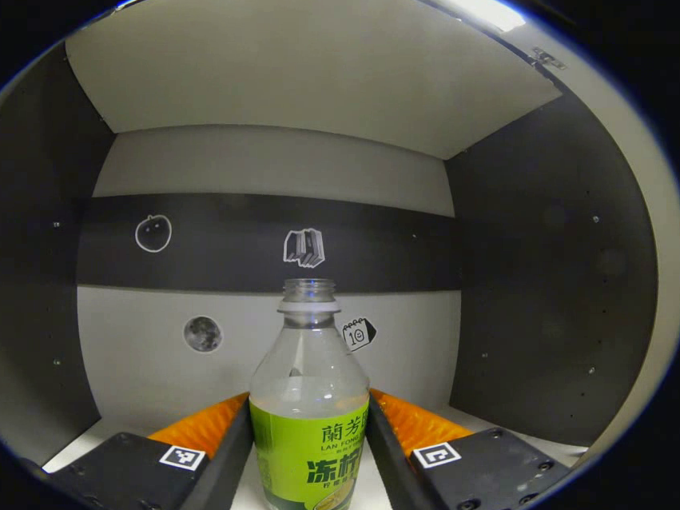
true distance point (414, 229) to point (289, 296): 22.9 centimeters
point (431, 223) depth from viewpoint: 31.9 centimeters
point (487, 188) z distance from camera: 28.8 centimeters
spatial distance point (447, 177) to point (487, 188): 8.7 centimeters
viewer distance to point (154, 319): 19.4 centimeters
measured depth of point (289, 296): 11.8 centimeters
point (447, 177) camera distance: 36.3 centimeters
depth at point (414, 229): 30.7 centimeters
